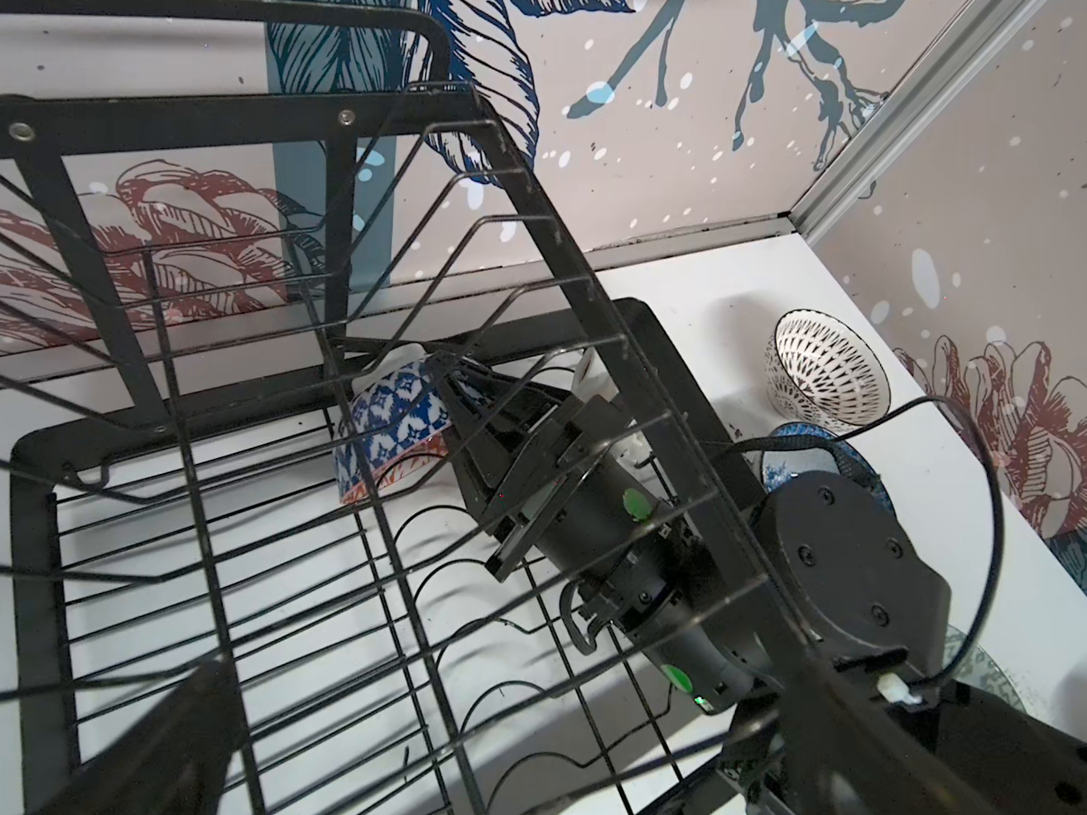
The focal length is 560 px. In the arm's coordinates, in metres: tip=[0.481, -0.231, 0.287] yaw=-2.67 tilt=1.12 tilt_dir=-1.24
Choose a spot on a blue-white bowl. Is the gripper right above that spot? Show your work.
Blue-white bowl: at (395, 431)
Where the gripper would land: (366, 769)
Gap right in the image ≈ -0.013 m (measured in the arm's xy plane; from this camera angle, the point appears right of the landing spot)
Gap up in the image ≈ 0.129 m
Image right, in the arm's axes = (cos(yaw), sin(yaw)) = (cos(-2.67), sin(-2.67)) = (-0.891, -0.454)
Image up, in the arm's axes = (-sin(yaw), cos(yaw)) = (0.454, -0.891)
Move = gap right × image right + gap up × image up = -0.013 × (-0.891, -0.454) + 0.129 × (0.454, -0.891) = (0.070, -0.109) m
New position = tip + move = (0.481, -0.231) + (0.070, -0.109) = (0.551, -0.340) m
Distance to move = √(0.070² + (-0.109)²) = 0.130 m
Lined up (within 0.02 m)? 0.130 ≥ 0.02, so no
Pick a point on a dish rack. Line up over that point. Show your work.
Dish rack: at (32, 499)
Where the gripper would land: (366, 769)
Gap right in the image ≈ -0.188 m
Gap up in the image ≈ 0.108 m
Image right, in the arm's axes = (cos(yaw), sin(yaw)) = (cos(-2.67), sin(-2.67)) = (-0.891, -0.454)
Image up, in the arm's axes = (-sin(yaw), cos(yaw)) = (0.454, -0.891)
Move = gap right × image right + gap up × image up = -0.188 × (-0.891, -0.454) + 0.108 × (0.454, -0.891) = (0.217, -0.011) m
New position = tip + move = (0.481, -0.231) + (0.217, -0.011) = (0.698, -0.242) m
Distance to move = √(0.217² + (-0.011)²) = 0.217 m
Lined up before the move (within 0.02 m)? 0.217 ≥ 0.02, so no
